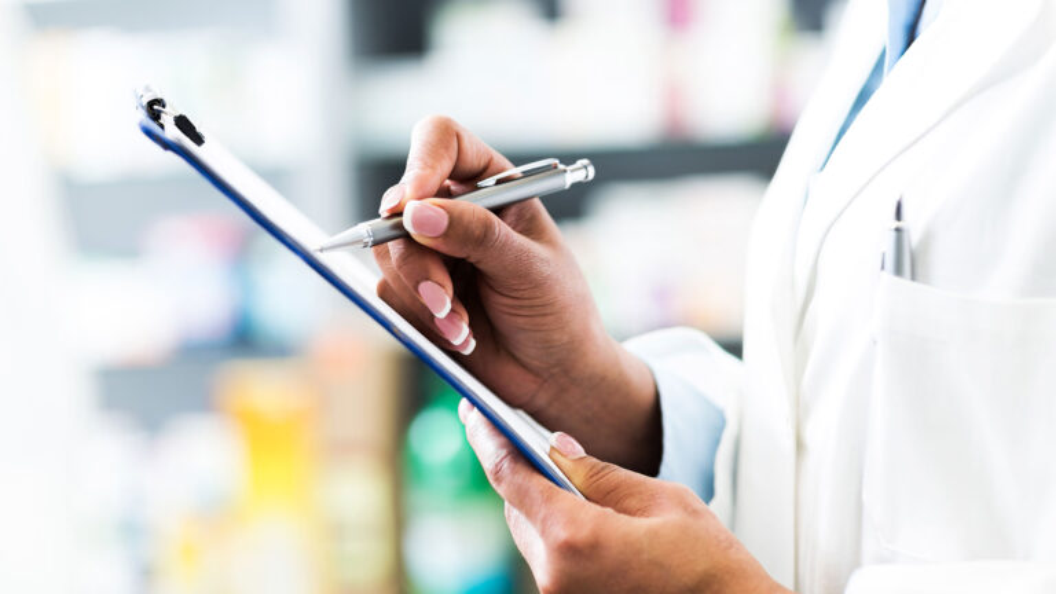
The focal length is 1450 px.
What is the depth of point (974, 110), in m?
0.68
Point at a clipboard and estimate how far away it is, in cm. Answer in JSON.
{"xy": [334, 268], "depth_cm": 62.1}
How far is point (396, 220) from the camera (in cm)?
66.2
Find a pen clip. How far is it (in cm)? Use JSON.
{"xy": [523, 171], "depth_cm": 71.7}
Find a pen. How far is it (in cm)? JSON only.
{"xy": [483, 197], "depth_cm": 70.8}
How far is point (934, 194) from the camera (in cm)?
67.1
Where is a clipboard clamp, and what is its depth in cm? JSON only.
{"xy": [162, 110], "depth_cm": 59.1}
